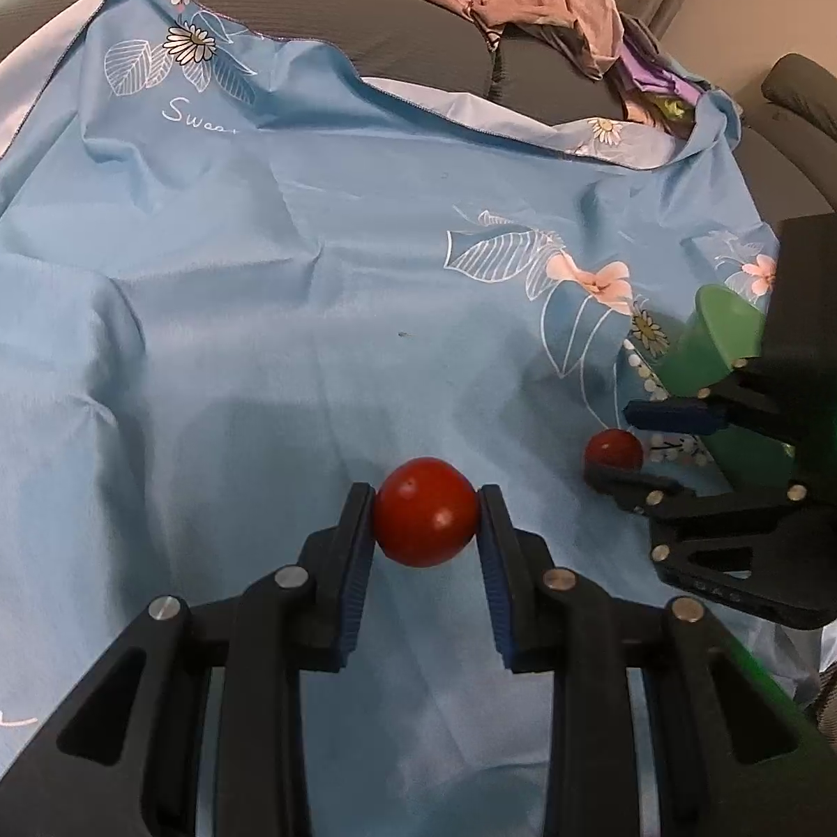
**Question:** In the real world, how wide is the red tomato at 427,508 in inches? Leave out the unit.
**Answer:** 1.1

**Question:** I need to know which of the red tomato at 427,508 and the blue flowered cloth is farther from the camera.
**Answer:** blue flowered cloth

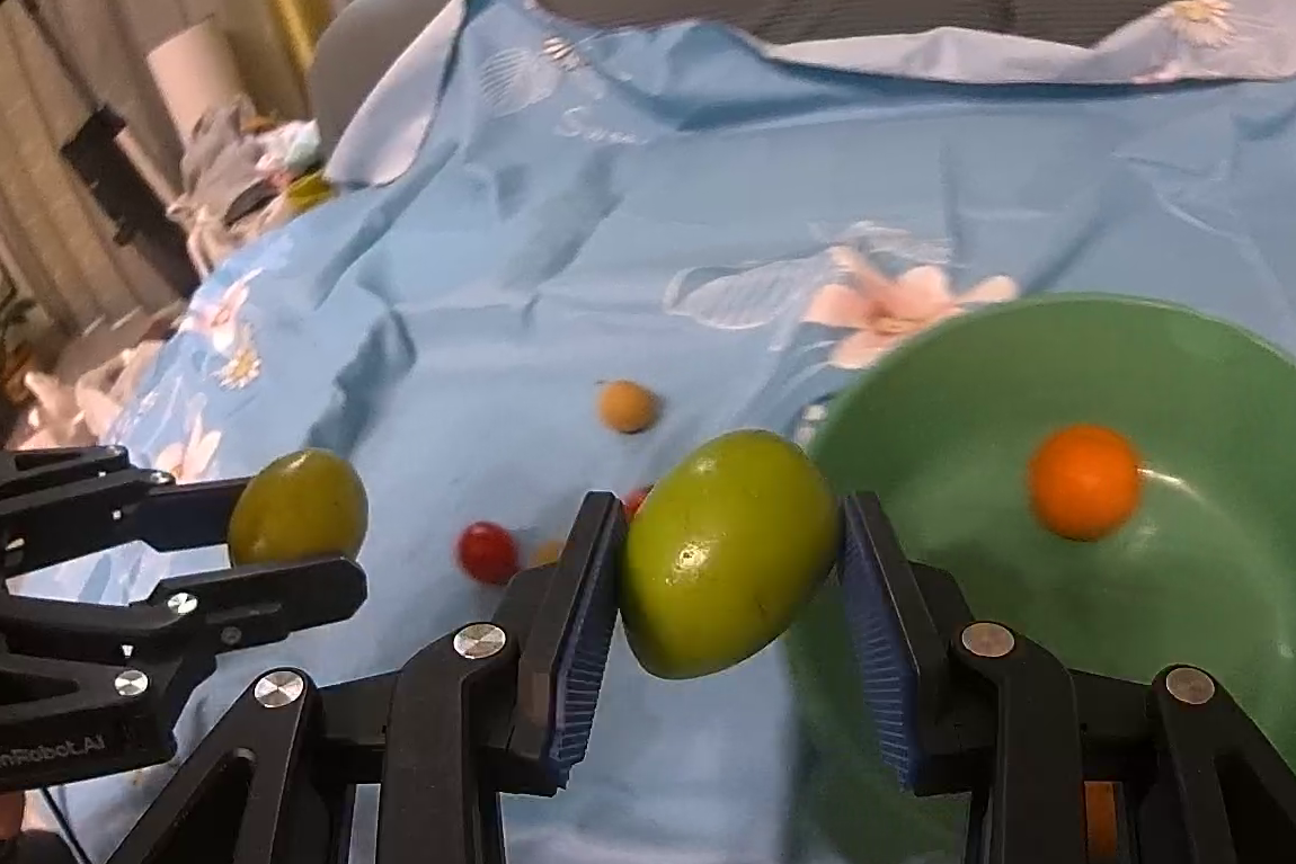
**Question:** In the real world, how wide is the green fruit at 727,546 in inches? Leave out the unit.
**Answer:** 1.6

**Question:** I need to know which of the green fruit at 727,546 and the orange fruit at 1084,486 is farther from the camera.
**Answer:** orange fruit

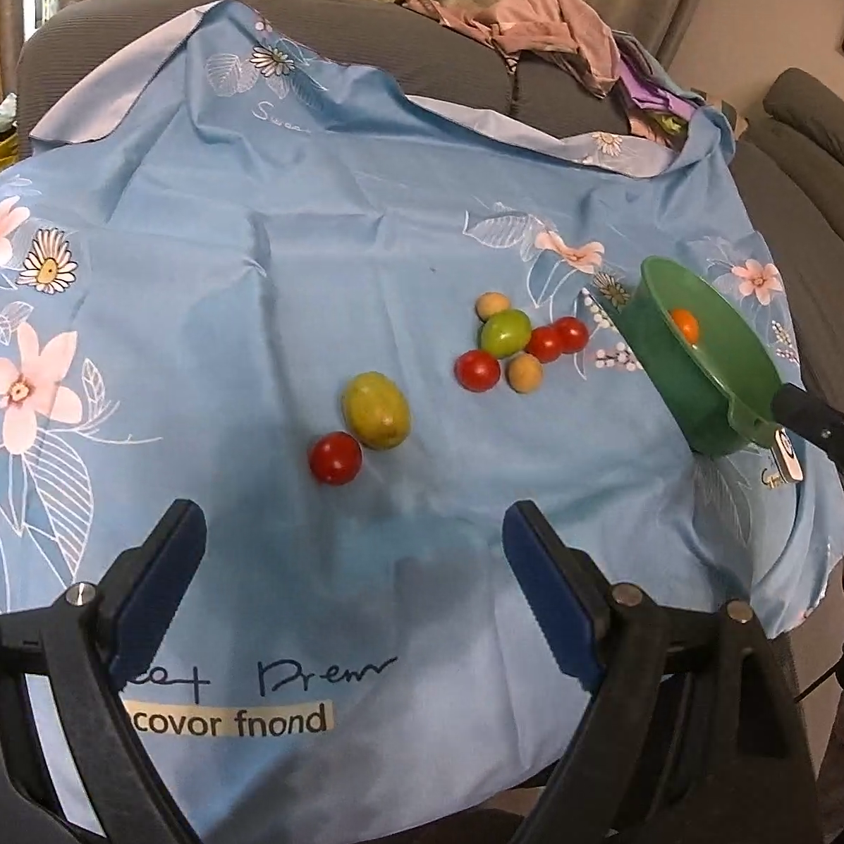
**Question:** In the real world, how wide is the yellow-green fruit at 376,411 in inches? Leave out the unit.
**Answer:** 1.4

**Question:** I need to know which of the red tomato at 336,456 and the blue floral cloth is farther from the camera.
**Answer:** blue floral cloth

